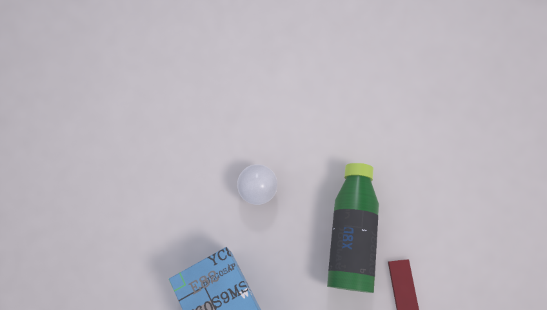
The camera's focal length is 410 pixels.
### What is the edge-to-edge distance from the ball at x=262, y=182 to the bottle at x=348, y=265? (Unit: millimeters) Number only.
63

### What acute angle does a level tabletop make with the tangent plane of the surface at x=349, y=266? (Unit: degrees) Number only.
17

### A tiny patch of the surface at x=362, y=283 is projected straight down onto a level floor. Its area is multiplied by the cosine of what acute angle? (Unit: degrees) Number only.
18

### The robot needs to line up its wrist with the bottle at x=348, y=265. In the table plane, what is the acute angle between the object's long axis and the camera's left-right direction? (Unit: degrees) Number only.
82

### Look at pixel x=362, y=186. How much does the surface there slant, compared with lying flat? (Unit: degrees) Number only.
22

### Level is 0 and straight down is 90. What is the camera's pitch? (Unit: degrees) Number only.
72

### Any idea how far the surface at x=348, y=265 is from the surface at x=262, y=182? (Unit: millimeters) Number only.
117

